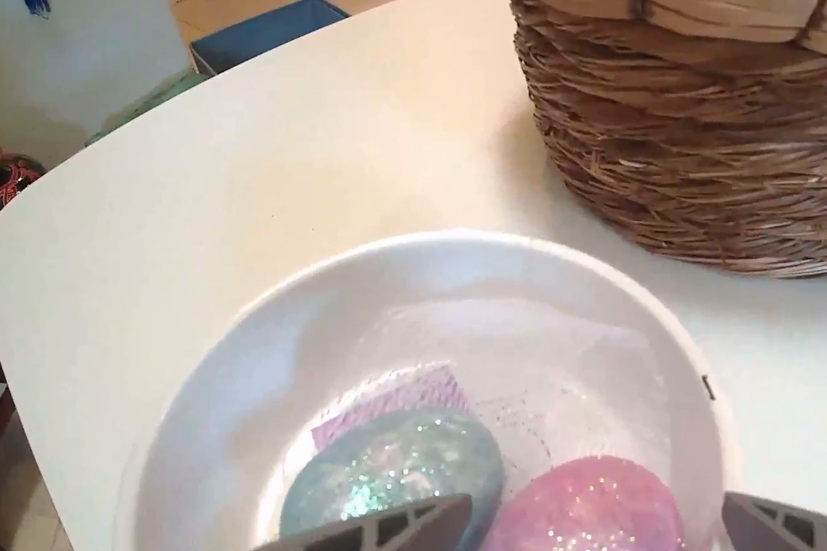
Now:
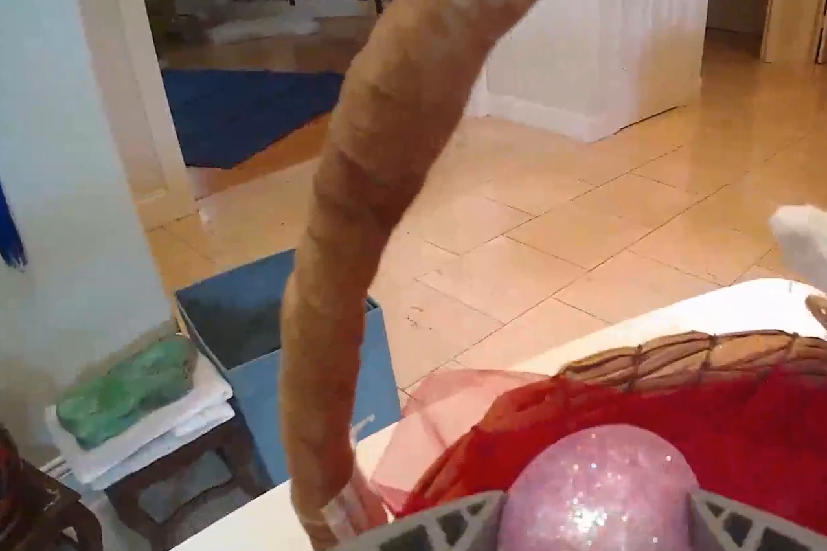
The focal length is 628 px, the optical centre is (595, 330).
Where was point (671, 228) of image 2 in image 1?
hidden
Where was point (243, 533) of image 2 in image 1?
[330, 39]
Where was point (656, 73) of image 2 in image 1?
out of view
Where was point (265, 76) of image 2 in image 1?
out of view
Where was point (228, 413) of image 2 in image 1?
hidden
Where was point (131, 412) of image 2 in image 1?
hidden
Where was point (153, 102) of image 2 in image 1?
out of view
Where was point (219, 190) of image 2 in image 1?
out of view
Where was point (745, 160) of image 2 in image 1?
out of view
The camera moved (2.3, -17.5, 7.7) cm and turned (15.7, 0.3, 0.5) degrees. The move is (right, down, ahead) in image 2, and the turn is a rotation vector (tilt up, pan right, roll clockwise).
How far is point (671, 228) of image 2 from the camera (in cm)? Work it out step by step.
Same point in image 1: hidden, so can't triangulate
Estimated depth ≈ 235.5 cm
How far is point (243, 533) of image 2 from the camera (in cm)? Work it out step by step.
Same point in image 1: (330, 39)
Lens distortion: too large to triangulate
Estimated depth ≈ 31.2 cm
